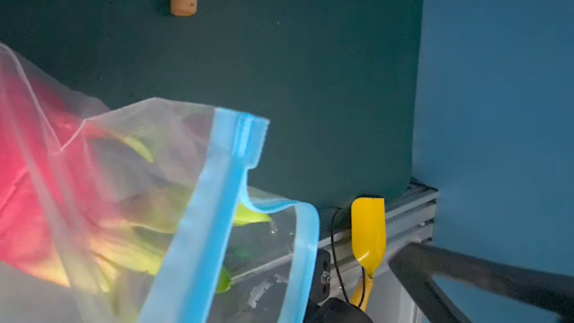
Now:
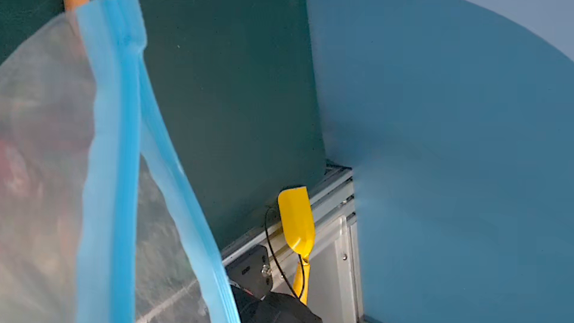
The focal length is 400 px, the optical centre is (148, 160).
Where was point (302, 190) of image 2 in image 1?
[379, 202]
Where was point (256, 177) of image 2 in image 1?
[336, 178]
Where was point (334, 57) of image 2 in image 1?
[443, 64]
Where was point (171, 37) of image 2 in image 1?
[271, 13]
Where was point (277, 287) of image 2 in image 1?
[333, 297]
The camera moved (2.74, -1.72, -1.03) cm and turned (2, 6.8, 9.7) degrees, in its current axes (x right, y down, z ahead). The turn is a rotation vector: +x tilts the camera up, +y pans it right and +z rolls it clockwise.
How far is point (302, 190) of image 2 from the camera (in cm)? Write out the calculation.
Same point in image 1: (379, 202)
Lens distortion: small
Corrected for the turn = (379, 202) rotated by (-2, -6.8, -9.7) degrees = (325, 180)
Shift in x = 325 − 302 = 23 px
Pixels from centre = 325 − 148 = 177 px
Depth = (focal length × move right − pixels from centre × move ahead) ÷ shift = (400 × 2.74 − 177 × (-1.03)) ÷ 23 = (1096 − (-182.31)) ÷ 23 = 1278.31 ÷ 23 = 55.6 cm
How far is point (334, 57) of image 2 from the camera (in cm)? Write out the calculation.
Same point in image 1: (443, 64)
Lens distortion: small, but non-square pixels can throw off triangulation
Estimated depth ≈ 56.5 cm
